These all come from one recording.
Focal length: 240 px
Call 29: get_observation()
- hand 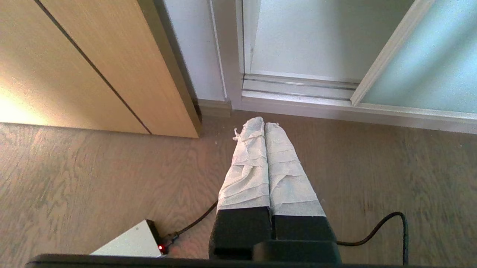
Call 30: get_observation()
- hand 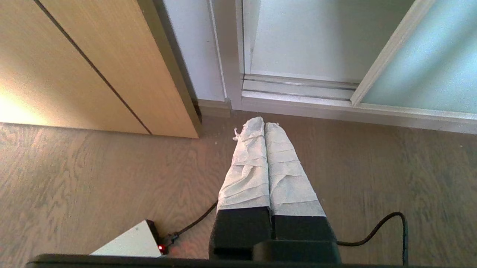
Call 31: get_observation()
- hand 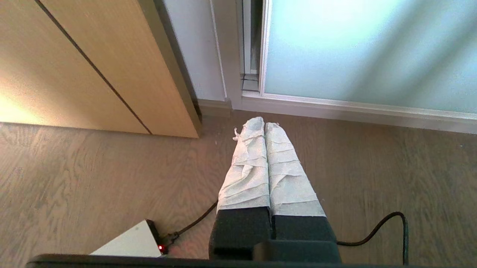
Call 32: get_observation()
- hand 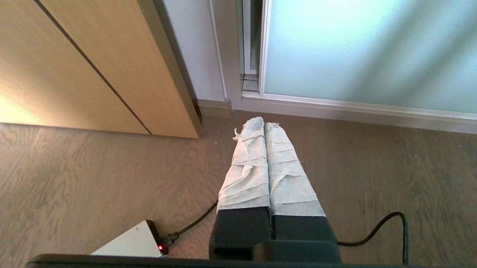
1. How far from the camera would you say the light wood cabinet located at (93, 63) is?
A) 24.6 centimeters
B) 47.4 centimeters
B
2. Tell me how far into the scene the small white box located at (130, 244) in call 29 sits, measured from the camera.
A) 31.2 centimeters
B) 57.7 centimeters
B
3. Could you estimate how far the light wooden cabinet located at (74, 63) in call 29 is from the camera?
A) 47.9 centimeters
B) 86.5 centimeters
A
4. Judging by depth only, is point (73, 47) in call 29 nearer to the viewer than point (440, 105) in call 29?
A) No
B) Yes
B
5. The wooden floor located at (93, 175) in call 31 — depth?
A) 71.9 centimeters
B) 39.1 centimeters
A
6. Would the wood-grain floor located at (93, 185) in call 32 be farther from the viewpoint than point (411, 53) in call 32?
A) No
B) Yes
B
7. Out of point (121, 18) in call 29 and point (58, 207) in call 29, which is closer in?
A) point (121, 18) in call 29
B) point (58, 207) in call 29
A
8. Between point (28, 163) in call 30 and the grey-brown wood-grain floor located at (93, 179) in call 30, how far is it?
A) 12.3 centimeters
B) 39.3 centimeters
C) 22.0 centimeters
C
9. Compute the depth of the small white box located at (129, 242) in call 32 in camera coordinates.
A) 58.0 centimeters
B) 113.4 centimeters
A
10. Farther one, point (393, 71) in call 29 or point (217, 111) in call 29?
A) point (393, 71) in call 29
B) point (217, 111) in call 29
B
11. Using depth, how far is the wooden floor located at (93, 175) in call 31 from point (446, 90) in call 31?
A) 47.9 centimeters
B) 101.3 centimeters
B
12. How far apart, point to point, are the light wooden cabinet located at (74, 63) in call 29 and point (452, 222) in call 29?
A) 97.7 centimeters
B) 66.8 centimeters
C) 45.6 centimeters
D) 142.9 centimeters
A
